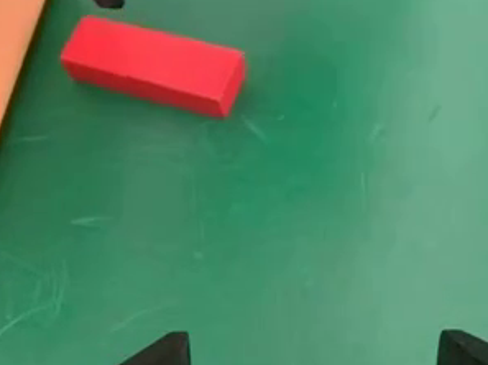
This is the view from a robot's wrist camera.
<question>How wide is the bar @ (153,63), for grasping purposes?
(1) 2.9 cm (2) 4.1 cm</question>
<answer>1</answer>
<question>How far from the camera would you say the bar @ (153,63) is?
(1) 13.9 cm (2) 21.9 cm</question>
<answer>2</answer>
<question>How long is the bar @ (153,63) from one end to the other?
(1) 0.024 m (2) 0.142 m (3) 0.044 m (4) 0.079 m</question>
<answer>4</answer>
